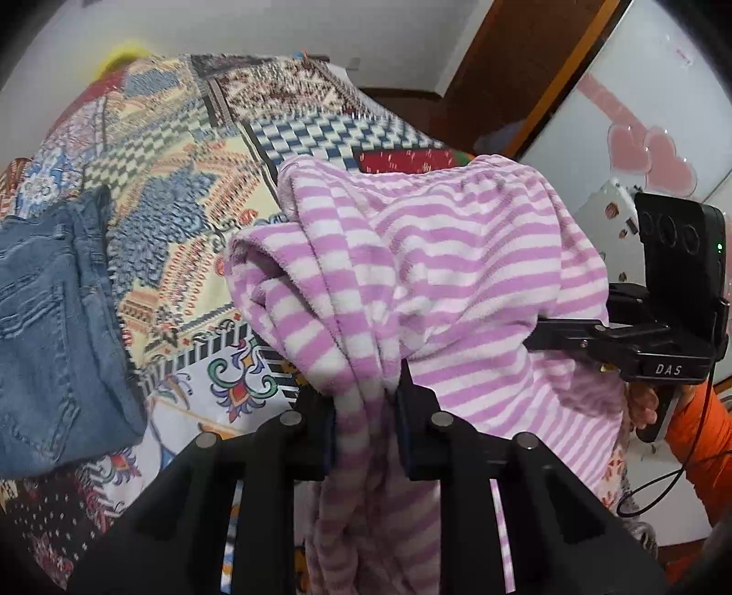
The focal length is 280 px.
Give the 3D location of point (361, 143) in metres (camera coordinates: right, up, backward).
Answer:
(-0.005, 0.170, -0.281)

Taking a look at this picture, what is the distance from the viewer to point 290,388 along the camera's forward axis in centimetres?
16.8

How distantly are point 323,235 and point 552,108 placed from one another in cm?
127.9

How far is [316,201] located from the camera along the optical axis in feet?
0.340

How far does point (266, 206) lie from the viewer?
0.203m

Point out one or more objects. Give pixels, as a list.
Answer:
- striped pink-and-white pants (438, 284)

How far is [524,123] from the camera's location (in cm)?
91.1

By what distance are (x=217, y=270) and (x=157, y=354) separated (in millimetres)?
74

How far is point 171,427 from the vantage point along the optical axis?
0.430 feet

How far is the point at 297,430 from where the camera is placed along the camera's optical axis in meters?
0.073

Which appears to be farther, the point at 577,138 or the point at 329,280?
the point at 577,138

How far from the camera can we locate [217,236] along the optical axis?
18.2 cm

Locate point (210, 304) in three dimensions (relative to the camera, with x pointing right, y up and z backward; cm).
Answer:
(-10.4, -0.6, -16.7)

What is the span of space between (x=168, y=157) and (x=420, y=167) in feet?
0.951

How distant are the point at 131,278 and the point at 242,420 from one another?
142mm

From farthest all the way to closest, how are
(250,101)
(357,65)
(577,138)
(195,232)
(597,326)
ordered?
(357,65) > (577,138) > (250,101) > (195,232) > (597,326)

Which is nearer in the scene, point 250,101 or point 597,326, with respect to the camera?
point 597,326

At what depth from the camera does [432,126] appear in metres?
1.611
